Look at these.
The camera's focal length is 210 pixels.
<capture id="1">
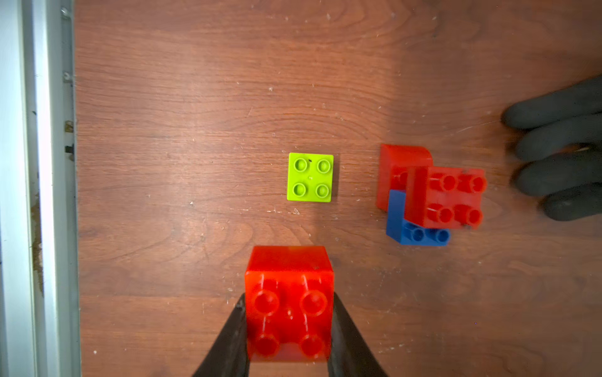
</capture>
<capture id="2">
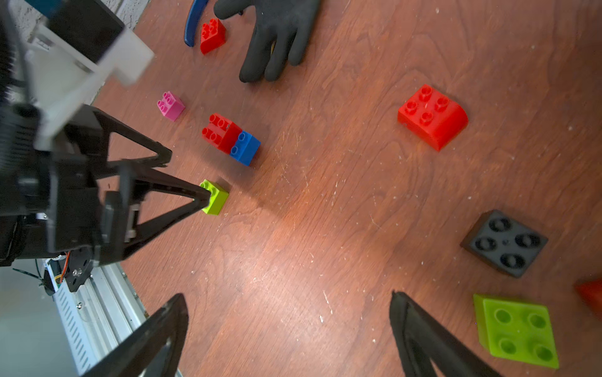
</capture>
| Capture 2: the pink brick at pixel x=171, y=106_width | 4 centimetres |
